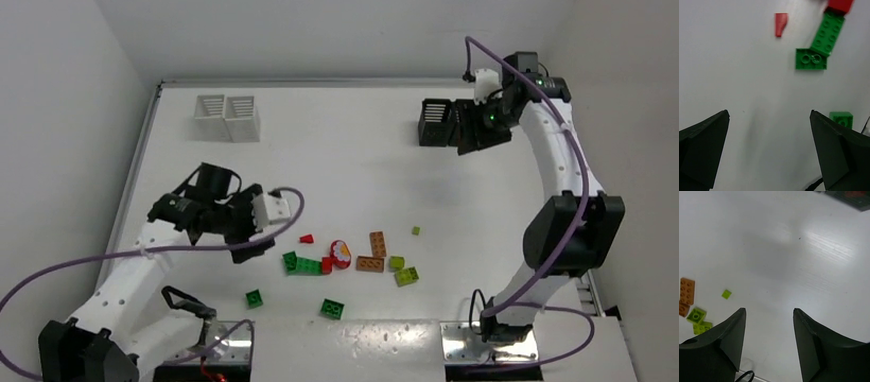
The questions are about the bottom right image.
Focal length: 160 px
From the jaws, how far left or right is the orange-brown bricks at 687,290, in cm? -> 19.6 cm left
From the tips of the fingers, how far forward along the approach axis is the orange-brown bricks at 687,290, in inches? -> 6.2 in
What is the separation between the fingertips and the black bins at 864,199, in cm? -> 20.1 cm
